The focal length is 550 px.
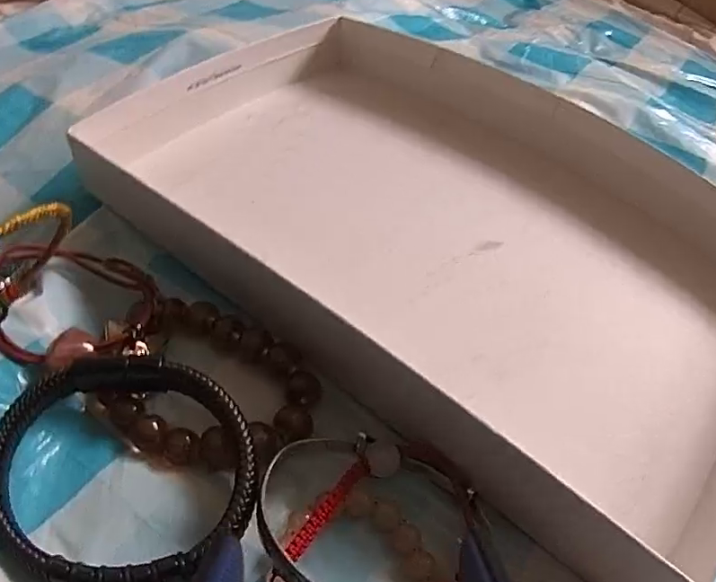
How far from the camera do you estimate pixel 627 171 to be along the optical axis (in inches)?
9.63

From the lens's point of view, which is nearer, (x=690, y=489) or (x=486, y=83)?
(x=690, y=489)

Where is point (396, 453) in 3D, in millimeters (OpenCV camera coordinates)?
(11, 45, 148)

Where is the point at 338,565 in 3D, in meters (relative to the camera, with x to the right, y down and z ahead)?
(-0.005, 0.070, 0.129)

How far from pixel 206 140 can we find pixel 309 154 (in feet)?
0.185

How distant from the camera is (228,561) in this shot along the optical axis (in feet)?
0.311

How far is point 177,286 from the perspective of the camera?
0.197 metres

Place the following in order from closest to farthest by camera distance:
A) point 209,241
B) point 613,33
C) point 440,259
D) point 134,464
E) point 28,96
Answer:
1. point 134,464
2. point 209,241
3. point 440,259
4. point 28,96
5. point 613,33

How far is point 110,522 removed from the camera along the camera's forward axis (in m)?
0.130

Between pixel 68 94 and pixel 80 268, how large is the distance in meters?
0.166

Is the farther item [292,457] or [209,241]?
[209,241]

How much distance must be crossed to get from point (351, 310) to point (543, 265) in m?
0.083

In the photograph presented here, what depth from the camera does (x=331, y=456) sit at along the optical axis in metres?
0.153

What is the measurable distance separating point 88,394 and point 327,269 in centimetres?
9.7

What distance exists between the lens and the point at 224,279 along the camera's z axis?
18.4 centimetres

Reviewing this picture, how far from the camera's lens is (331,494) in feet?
0.454

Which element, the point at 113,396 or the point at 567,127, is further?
the point at 567,127

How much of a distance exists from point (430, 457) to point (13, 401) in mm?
128

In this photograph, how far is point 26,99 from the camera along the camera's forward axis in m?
0.293

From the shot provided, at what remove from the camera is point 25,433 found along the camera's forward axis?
14.1cm

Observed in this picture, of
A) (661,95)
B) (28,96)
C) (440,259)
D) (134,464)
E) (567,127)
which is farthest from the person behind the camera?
(661,95)

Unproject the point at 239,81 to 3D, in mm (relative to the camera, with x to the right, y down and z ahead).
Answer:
(-64, -119, 288)

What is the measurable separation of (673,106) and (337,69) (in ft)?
0.983
